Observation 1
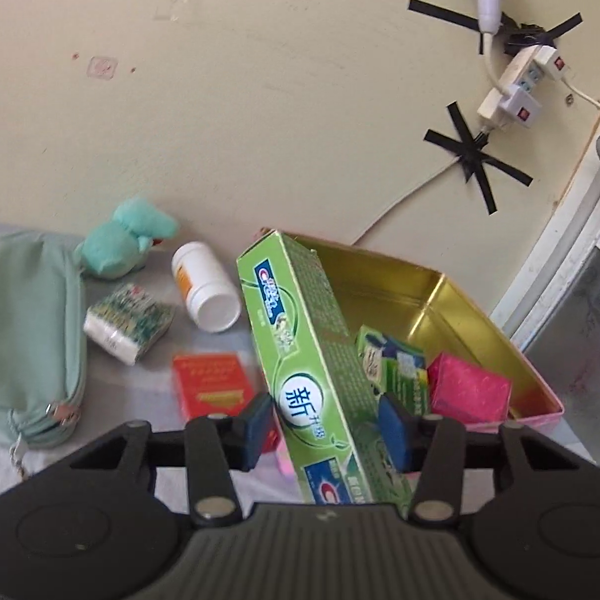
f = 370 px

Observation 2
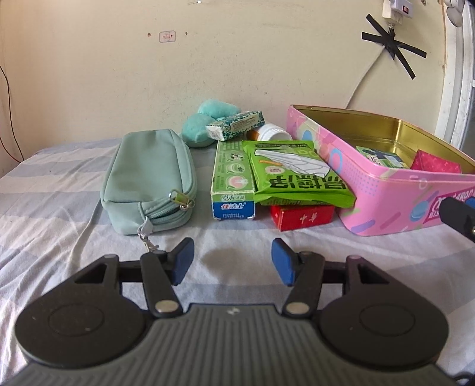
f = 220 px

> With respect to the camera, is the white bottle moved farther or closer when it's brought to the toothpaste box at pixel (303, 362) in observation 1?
closer
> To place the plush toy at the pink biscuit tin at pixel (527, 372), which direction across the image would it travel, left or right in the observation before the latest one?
right
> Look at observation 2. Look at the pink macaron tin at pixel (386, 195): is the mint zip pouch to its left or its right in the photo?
left
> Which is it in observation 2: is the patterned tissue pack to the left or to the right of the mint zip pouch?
right
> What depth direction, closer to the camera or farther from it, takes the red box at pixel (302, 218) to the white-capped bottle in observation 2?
farther
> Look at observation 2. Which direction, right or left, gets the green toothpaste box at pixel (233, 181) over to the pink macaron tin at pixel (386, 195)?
right
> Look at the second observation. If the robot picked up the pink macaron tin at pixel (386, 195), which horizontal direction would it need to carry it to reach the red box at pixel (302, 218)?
left
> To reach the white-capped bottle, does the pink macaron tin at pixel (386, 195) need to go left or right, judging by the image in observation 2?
left
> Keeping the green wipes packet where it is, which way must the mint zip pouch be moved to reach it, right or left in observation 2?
right
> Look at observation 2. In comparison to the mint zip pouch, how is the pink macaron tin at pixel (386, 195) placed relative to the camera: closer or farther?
closer
